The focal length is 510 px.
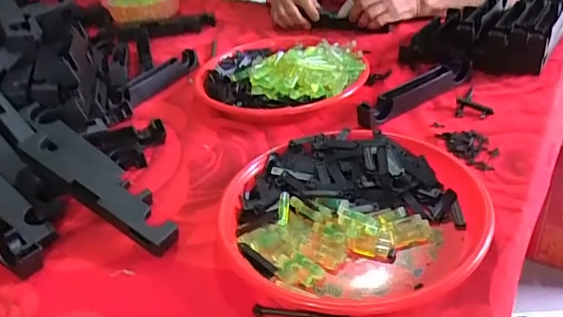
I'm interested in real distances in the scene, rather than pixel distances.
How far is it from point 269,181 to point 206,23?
0.525 meters

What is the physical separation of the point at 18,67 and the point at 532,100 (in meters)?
0.662

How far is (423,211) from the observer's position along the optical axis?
19.69 inches

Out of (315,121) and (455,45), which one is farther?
(455,45)

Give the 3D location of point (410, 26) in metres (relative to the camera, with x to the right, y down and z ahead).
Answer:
(0.235, -0.240, 0.917)

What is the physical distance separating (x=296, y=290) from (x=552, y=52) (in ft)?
2.053

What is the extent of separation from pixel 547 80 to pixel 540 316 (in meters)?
0.403

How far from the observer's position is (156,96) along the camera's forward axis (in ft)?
2.507

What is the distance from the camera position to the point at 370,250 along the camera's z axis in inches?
18.06

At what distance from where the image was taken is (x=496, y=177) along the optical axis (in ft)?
1.766

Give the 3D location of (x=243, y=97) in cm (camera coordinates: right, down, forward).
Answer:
(-5.1, -8.1, 67.6)

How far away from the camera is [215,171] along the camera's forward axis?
59.4 cm

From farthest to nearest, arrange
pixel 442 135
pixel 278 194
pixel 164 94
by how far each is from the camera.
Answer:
pixel 164 94 → pixel 442 135 → pixel 278 194

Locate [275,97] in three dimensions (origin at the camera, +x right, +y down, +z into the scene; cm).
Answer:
(-0.9, -8.3, 69.2)

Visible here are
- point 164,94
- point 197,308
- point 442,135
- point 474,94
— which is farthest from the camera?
point 164,94

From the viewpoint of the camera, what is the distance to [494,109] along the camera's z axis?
65.4cm

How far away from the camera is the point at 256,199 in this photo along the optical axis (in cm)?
51.2

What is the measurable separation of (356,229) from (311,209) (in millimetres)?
52

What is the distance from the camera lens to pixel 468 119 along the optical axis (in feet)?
2.097

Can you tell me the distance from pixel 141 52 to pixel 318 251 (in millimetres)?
564

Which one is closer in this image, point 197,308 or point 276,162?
point 197,308

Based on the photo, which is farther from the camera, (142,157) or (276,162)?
(142,157)

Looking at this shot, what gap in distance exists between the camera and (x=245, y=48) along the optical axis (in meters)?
0.814
